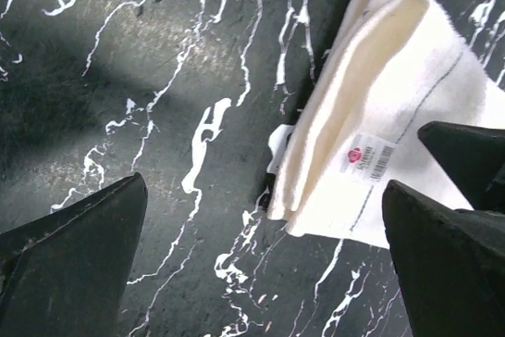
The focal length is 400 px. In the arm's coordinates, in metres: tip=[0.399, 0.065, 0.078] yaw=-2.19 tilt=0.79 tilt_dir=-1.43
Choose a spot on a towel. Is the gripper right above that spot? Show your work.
Towel: at (402, 80)
Going straight down, the gripper lands at: (190, 137)
Error right in the image ≈ 0.123 m
Error up in the image ≈ 0.017 m
Image right, in the arm's axes = (cos(yaw), sin(yaw)) = (cos(-2.19), sin(-2.19)) = (-0.580, -0.814)
Image up, in the arm's axes = (-sin(yaw), cos(yaw)) = (0.814, -0.580)
Move = error right × image right + error up × image up = 0.123 × (-0.580, -0.814) + 0.017 × (0.814, -0.580) = (-0.058, -0.110) m
Goal = tip + move = (0.399, 0.065) + (-0.058, -0.110) = (0.341, -0.045) m
Distance to move = √((-0.058)² + (-0.110)²) = 0.124 m
Lined up (within 0.02 m)? 0.124 ≥ 0.02, so no
